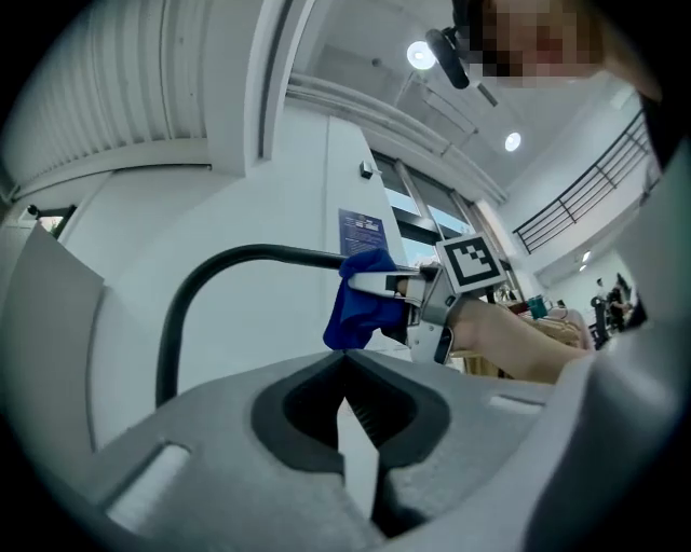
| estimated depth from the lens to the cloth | 21.6cm |
